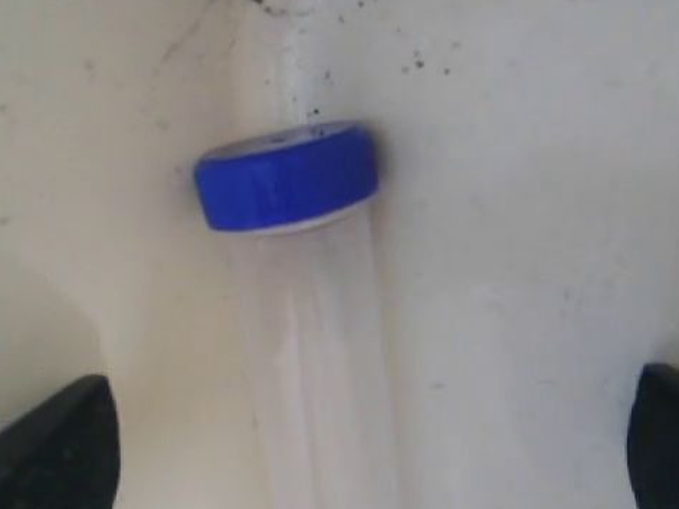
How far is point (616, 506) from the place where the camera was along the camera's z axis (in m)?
0.127

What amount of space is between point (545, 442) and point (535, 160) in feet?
0.171

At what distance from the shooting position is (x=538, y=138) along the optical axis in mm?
114

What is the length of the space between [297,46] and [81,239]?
47 mm

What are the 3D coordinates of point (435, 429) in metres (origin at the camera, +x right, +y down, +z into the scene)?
(0.018, 0.033, 0.136)

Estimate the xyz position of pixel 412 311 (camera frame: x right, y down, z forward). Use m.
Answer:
(0.014, 0.011, 0.131)

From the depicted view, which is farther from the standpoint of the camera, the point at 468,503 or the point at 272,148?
the point at 468,503

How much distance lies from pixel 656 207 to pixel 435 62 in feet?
0.140

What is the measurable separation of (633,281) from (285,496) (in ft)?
0.264

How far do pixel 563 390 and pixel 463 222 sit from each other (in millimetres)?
35

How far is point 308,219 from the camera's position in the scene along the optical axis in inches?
4.25

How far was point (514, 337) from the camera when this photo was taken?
12.6 cm

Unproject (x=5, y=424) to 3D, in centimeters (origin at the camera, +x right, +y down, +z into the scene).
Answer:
(-4.9, 2.5, 11.0)

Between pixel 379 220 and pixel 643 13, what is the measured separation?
0.054 metres

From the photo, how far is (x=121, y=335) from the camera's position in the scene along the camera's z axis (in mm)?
119

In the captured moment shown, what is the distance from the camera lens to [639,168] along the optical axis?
0.356 ft

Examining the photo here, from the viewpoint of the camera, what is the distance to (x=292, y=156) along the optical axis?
0.105 m

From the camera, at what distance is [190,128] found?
0.118m

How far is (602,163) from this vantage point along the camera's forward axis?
0.111 metres
